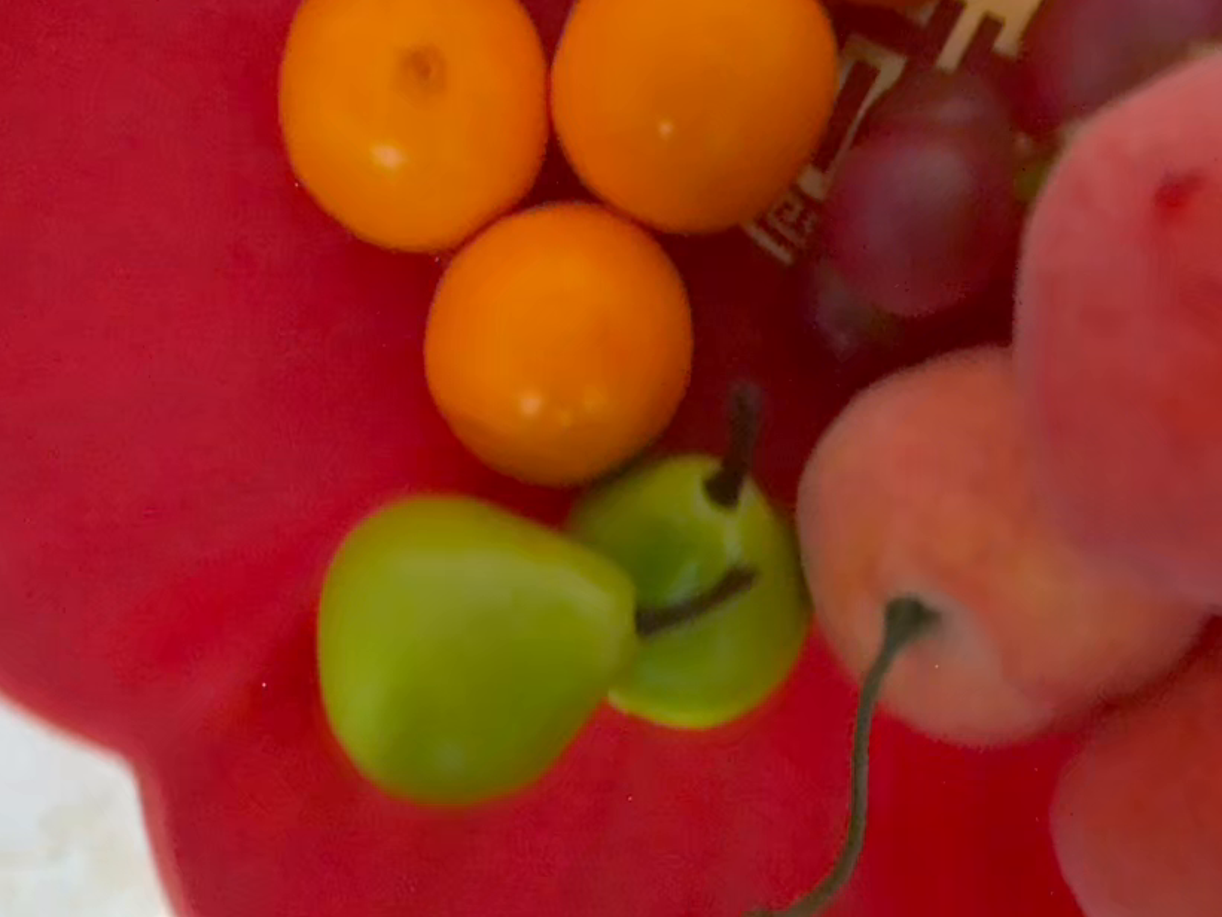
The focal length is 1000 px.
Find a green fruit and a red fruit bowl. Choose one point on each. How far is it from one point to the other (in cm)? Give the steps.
Green fruit: pixel (475, 615), depth ≈ 10.1 cm
Red fruit bowl: pixel (98, 355), depth ≈ 11.9 cm
Difference in the image plane ≈ 5.2 cm
Depth difference = 11.9 − 10.1 = 1.8 cm
Straight-line distance = √(difference in the image plane² + depth difference²) = √(5.2² + 1.8²) = 5.5 cm
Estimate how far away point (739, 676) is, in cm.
11.7
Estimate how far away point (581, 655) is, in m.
0.102
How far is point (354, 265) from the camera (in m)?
0.134
